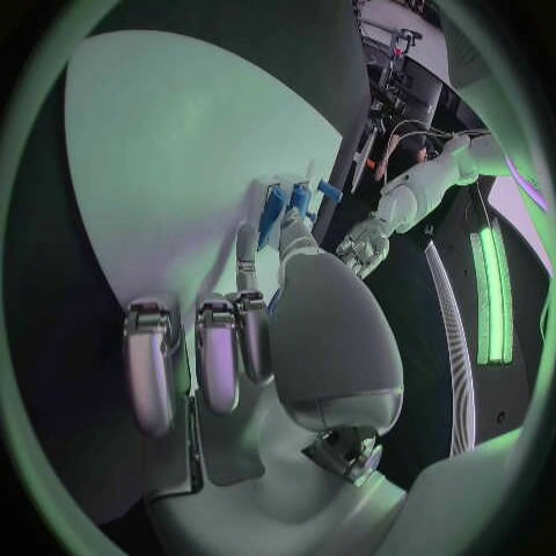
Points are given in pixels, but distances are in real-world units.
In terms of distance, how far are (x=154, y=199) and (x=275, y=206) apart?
0.300 ft

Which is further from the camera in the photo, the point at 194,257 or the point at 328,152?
the point at 328,152

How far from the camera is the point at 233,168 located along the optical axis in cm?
9.7

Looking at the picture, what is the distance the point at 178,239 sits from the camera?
8.5 cm

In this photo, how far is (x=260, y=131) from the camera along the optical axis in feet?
0.323

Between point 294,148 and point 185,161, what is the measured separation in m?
0.124

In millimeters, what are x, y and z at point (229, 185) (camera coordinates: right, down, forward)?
(-32, -53, 102)

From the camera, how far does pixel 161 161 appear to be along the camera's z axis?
0.055m

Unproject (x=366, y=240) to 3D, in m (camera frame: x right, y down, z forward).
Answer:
(0.244, -0.079, 0.364)

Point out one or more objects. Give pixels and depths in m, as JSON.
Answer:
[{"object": "board", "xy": [161, 174], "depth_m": 0.058}]

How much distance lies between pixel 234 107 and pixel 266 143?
4.4cm

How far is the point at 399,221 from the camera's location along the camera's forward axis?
316mm

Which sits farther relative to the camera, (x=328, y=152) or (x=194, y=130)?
(x=328, y=152)

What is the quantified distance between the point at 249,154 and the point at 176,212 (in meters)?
0.064

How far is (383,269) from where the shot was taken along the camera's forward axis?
1548 millimetres

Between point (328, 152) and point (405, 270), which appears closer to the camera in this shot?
point (328, 152)

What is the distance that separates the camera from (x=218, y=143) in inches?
3.02

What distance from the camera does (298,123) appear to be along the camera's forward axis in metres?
0.129
